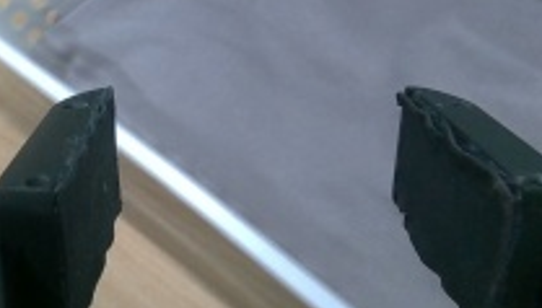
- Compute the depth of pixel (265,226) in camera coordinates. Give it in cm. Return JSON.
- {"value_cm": 23.8}
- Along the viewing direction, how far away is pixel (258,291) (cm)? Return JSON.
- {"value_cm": 23.0}
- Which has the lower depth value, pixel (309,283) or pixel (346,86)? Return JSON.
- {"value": "pixel (309,283)"}
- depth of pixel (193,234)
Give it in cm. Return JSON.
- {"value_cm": 24.2}
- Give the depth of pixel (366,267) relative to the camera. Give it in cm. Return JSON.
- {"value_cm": 22.8}
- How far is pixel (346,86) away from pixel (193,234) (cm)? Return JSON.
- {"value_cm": 9.3}
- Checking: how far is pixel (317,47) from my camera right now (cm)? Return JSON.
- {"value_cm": 25.8}
